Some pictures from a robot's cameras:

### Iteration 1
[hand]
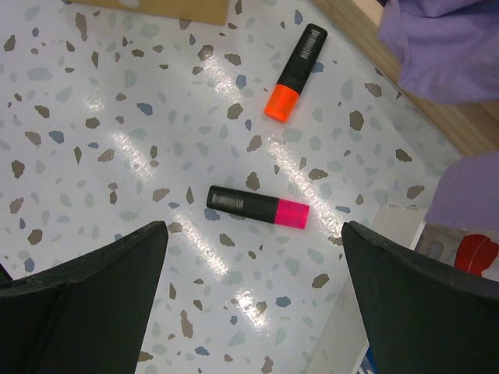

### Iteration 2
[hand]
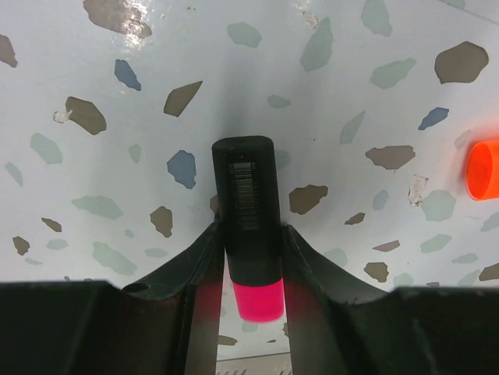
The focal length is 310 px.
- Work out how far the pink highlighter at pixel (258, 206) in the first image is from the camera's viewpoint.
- 31.3 centimetres
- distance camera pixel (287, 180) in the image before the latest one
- 32.8 centimetres
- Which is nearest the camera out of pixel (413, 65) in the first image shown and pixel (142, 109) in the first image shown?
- Pixel (413, 65) in the first image shown
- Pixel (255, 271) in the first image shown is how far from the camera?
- 33.0 centimetres
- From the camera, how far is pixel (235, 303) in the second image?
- 18.7 centimetres
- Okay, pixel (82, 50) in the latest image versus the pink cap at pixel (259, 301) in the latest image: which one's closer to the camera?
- Pixel (82, 50) in the latest image
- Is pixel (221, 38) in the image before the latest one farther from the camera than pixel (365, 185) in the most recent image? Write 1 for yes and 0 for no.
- 1
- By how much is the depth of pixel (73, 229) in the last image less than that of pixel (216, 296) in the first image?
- 18.2 centimetres
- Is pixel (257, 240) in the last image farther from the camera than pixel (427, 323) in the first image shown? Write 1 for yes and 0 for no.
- 1
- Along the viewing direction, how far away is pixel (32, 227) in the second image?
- 14.8 centimetres
